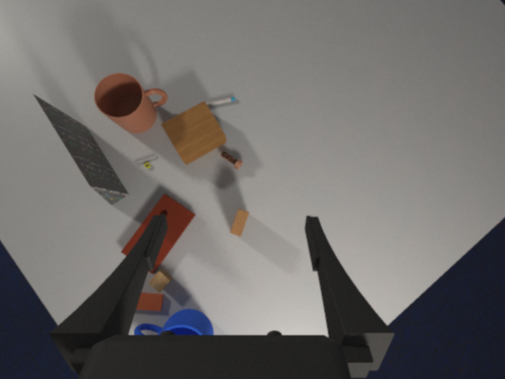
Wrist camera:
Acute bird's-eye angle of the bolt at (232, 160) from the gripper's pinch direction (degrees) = 33 deg
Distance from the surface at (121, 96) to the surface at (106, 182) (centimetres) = 17.8 cm
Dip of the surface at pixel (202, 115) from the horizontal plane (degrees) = 0 deg
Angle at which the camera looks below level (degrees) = 84 deg
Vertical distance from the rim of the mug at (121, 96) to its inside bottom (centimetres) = 8.2 cm
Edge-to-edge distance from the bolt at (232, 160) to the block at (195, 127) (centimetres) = 1.3 cm
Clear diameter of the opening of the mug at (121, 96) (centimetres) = 7.4 cm
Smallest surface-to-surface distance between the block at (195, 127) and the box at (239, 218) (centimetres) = 12.2 cm
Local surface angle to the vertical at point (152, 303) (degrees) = 90 deg
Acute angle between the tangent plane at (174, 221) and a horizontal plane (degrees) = 0 deg
